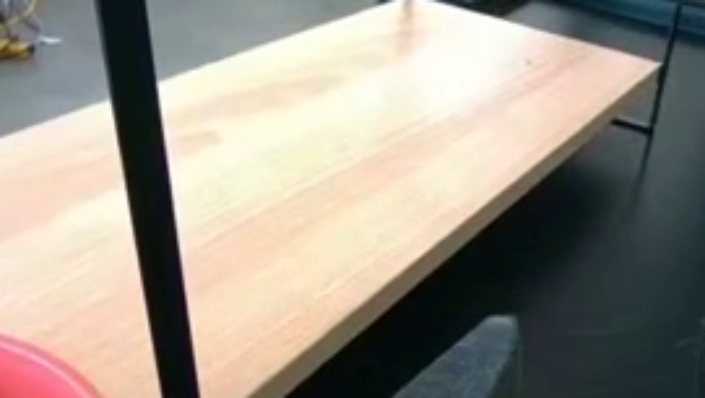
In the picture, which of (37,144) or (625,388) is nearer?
(625,388)

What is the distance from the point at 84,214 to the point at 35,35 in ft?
8.696

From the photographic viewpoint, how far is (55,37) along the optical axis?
2795 millimetres

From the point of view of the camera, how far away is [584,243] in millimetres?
421

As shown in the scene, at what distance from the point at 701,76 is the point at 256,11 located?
2671 mm

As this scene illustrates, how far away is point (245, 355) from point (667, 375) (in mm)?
172

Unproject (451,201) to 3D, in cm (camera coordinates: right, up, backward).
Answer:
(4.4, -0.1, -36.9)

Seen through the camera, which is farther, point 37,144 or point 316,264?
point 37,144

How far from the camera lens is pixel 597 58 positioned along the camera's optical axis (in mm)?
516

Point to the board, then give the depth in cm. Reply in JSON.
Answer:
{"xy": [271, 172], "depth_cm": 38.9}

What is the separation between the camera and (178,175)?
1.255ft

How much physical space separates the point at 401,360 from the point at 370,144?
0.370 ft

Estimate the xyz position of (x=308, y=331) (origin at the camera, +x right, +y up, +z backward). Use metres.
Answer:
(-0.013, -0.044, -0.289)

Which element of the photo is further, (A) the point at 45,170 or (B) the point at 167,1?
(B) the point at 167,1

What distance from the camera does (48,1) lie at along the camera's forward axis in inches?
120.74

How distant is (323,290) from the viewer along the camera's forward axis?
312mm

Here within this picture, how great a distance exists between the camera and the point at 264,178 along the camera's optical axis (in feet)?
1.260

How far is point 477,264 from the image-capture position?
0.408 m
